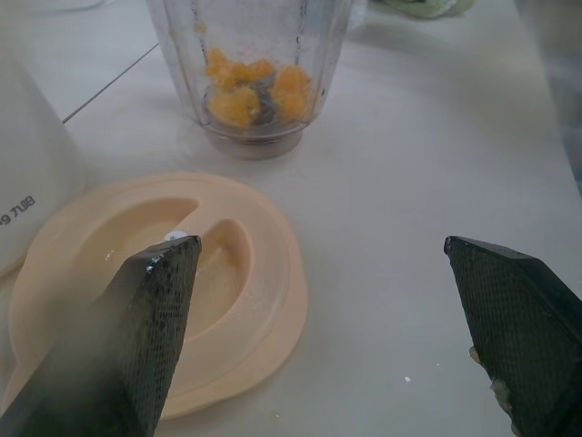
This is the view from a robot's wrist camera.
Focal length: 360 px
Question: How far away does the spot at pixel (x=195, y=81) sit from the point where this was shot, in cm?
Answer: Approx. 20.4 cm.

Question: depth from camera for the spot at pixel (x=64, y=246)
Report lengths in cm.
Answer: Approx. 16.3 cm.

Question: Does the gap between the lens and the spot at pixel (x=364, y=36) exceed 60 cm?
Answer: No.

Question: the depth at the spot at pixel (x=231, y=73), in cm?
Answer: Approx. 20.3 cm.

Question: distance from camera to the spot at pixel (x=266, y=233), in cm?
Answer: Approx. 17.6 cm.

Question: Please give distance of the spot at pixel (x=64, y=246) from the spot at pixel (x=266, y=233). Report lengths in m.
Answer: Approx. 0.094 m.

